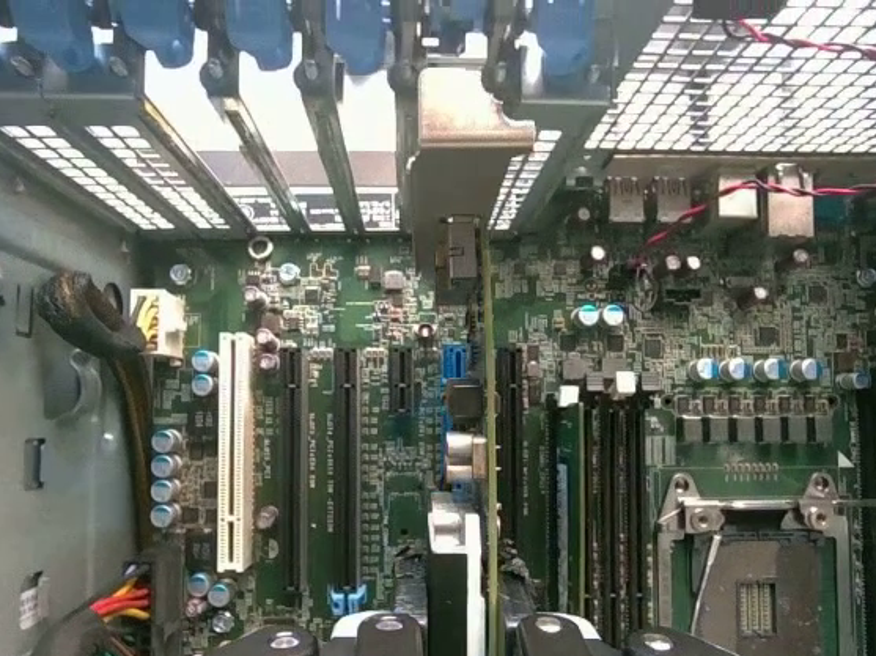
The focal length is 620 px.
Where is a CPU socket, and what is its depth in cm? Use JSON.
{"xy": [752, 590], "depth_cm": 23.6}
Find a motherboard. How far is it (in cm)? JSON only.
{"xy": [381, 268], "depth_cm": 23.9}
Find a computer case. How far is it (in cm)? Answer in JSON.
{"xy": [21, 316], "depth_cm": 16.9}
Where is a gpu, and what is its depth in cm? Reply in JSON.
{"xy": [456, 614], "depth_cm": 12.1}
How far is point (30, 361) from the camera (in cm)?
17.3
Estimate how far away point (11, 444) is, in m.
0.166
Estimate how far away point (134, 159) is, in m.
0.164
